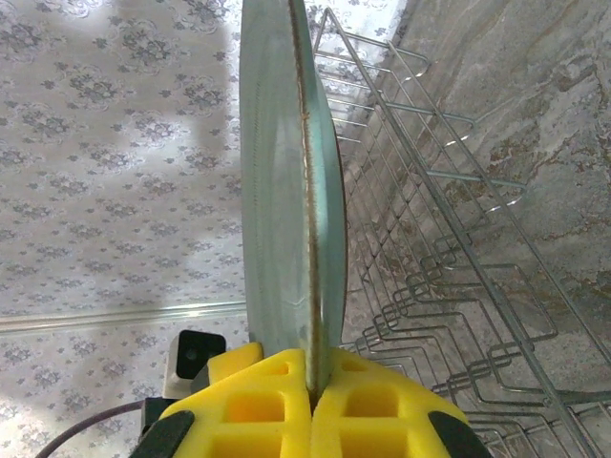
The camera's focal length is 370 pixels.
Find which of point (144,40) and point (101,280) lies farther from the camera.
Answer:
point (101,280)
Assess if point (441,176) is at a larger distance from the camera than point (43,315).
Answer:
no
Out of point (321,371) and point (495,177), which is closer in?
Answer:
point (321,371)
